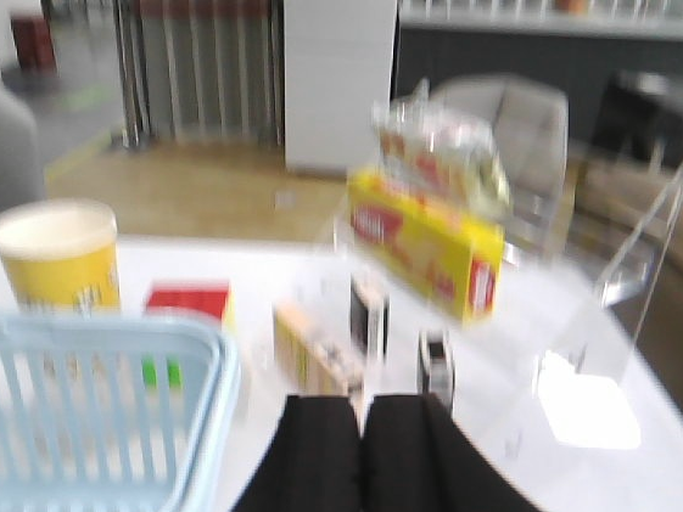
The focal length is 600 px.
* **the yellow box located at <436, 246> span across (inches):** 3.2
* **the yellow box located at <436, 246> z distance from camera (inches):** 21.1
